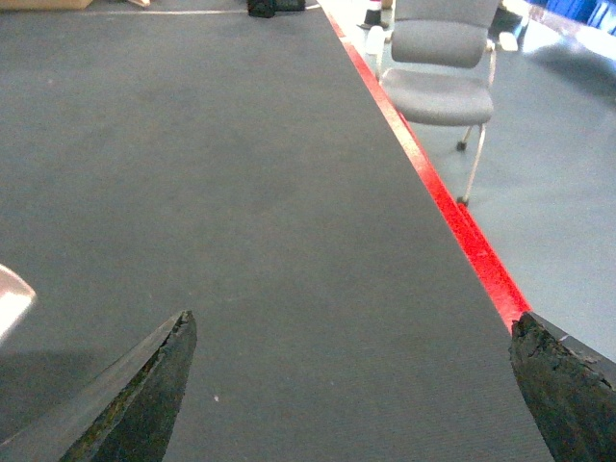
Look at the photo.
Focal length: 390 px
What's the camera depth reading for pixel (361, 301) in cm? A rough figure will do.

40cm.

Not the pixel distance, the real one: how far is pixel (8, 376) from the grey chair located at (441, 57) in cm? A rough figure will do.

180cm.

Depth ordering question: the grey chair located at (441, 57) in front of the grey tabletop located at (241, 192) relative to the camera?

No.

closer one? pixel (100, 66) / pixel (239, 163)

Pixel (239, 163).

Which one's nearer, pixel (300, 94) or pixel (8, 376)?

Pixel (8, 376).

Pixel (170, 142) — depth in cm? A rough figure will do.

62cm.

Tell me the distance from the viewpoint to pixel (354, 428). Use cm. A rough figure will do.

31cm.

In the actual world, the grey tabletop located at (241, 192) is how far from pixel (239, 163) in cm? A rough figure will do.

8cm.

